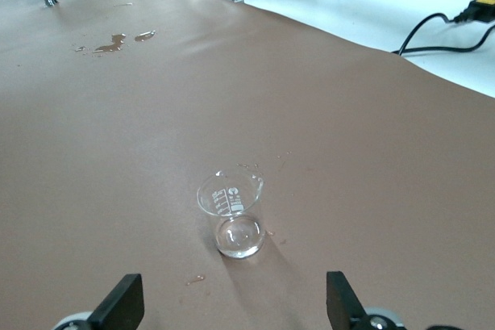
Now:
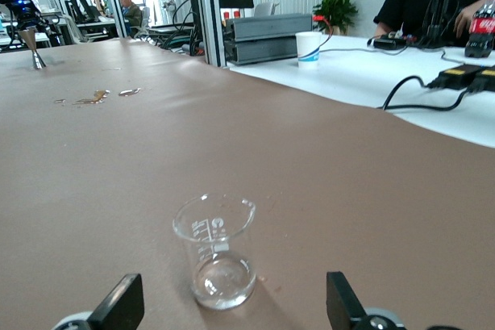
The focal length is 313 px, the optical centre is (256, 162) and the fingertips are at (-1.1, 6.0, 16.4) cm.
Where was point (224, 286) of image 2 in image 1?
[240, 239]
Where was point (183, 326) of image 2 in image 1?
[210, 270]
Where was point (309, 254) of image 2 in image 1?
[311, 213]
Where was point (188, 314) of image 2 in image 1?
[213, 261]
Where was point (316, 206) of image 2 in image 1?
[321, 166]
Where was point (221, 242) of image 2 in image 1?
[237, 204]
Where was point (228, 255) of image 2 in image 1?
[243, 214]
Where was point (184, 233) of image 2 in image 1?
[205, 206]
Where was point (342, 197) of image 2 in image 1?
[347, 157]
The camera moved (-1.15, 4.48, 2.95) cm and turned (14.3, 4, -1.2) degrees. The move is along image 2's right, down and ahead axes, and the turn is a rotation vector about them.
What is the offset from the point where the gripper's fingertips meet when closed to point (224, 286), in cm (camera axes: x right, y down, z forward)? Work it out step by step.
In image 1: (240, 239)
Lens distortion: small
Without the rotation = (240, 239) rotated by (-14.3, -4, 1.2) degrees = (212, 330)
Parallax in y = 330 − 286 = 44 px
Pixels from centre = 330 − 162 = 168 px
Depth = (focal length × move down − pixels from centre × move ahead) ÷ parallax = (313 × 4.48 − 168 × 2.95) ÷ 44 = (1402.24 − 495.6) ÷ 44 = 906.64 ÷ 44 = 20.6 cm
Right of the camera = (x − centre x) × depth ÷ focal length = (224 − 256) × 20.6 ÷ 313 = -2.1 cm
Down from the camera = (y − centre y) × depth ÷ focal length = (286 − 162) × 20.6 ÷ 313 = 8.2 cm
Offset = (right, down, depth) − fingertips = (-2.1, 8.2, 20.6) − (-1.1, 6.0, 16.4) = (-1.0, 2.2, 4.2) cm
Is that point where the fingertips would close? no
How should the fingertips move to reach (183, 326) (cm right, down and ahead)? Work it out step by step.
In image 1: (210, 270)
Lens distortion: small
Without the rotation = (210, 270) rotated by (-14.3, -4, 1.2) degrees = (176, 369)
Parallax in y = 369 − 326 = 43 px
Pixels from centre = 369 − 162 = 207 px
Depth = (focal length × move down − pixels from centre × move ahead) ÷ parallax = (313 × 4.48 − 207 × 2.95) ÷ 43 = (1402.24 − 610.65) ÷ 43 = 791.59 ÷ 43 = 18.4 cm
Right of the camera = (x − centre x) × depth ÷ focal length = (183 − 256) × 18.4 ÷ 313 = -4.3 cm
Down from the camera = (y − centre y) × depth ÷ focal length = (326 − 162) × 18.4 ÷ 313 = 9.6 cm
Offset = (right, down, depth) − fingertips = (-4.3, 9.6, 18.4) − (-1.1, 6.0, 16.4) = (-3.2, 3.6, 2.0) cm
Is that point where the fingertips would close? no
